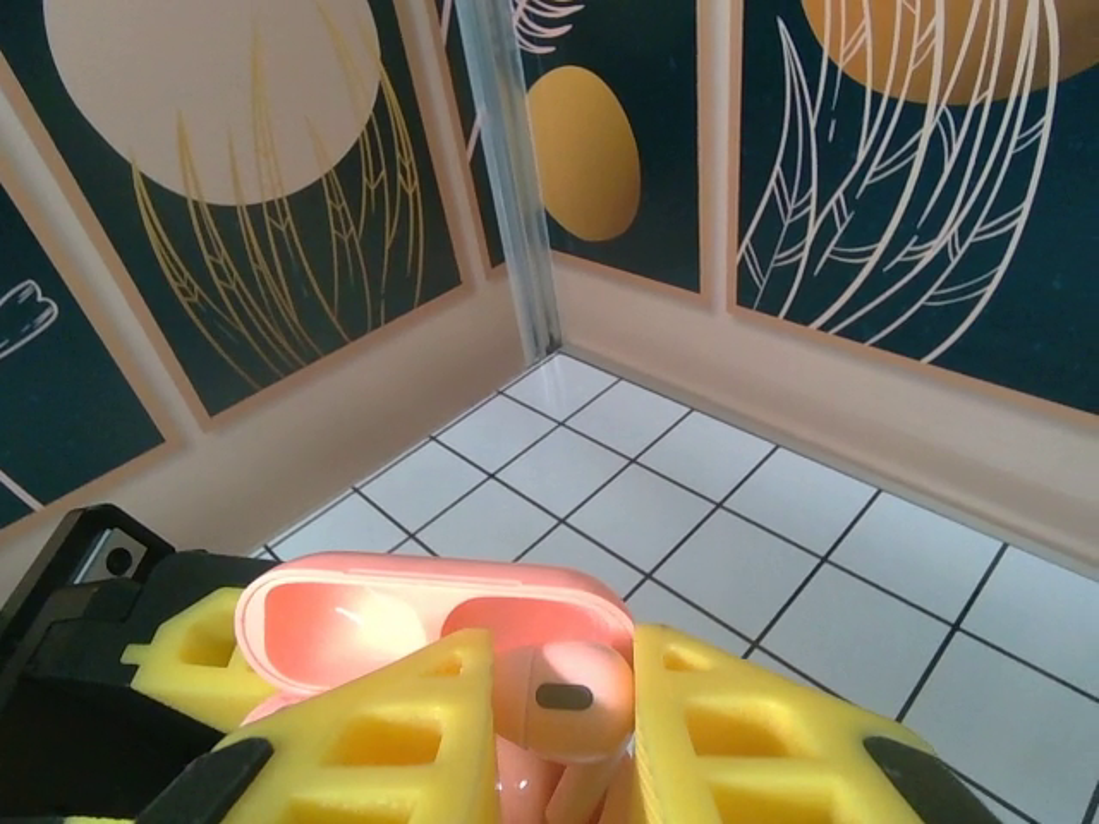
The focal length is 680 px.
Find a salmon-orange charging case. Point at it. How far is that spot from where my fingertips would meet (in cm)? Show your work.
Where the fingertips would meet: at (564, 669), depth ≈ 9.3 cm
Salmon-orange charging case: at (327, 618), depth ≈ 10.2 cm
Ahead = object depth − fingertip depth = 10.2 − 9.3 = 0.9 cm
Right of the fingertips ≈ -3.6 cm
Down from the fingertips ≈ -0.4 cm
Total distance = √(ahead² + right² + down²) = √(0.9² + (-3.6)² + (-0.4)²) = 3.7 cm
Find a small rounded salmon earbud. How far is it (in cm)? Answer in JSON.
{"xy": [562, 696], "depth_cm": 8.5}
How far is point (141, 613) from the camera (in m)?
0.119
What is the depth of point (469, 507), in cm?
64.9
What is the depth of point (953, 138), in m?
0.443
